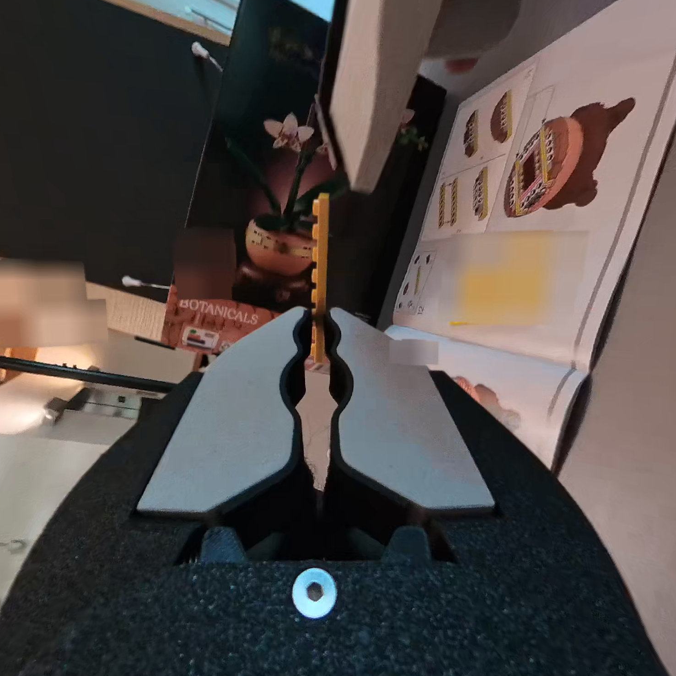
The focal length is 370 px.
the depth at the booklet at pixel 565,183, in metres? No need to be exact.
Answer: Maybe 0.21 metres.
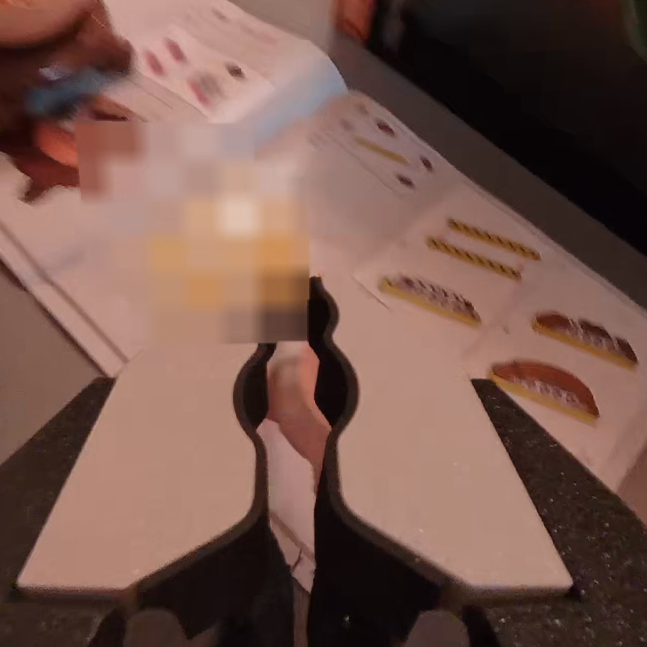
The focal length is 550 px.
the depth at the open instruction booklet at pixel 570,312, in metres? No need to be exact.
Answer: Maybe 0.23 metres.
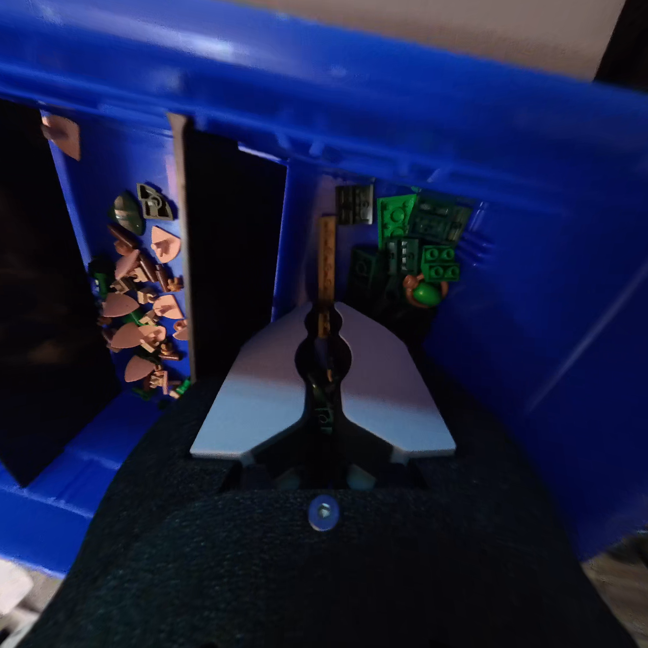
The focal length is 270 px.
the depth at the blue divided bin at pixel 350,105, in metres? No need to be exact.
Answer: Maybe 0.04 metres.
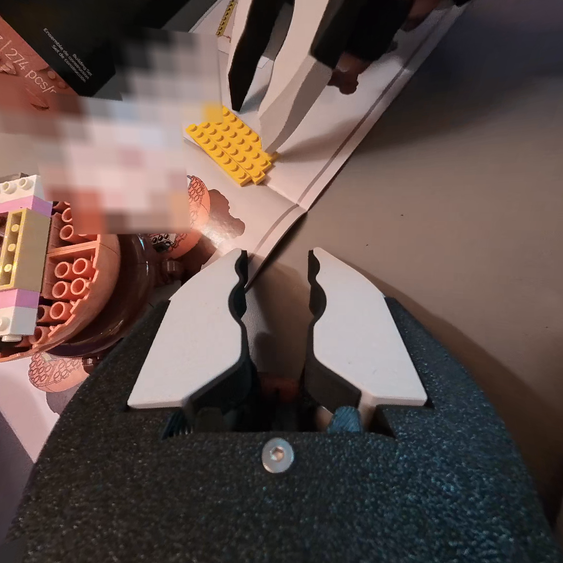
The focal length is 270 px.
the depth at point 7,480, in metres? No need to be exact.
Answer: Maybe 0.14 metres.
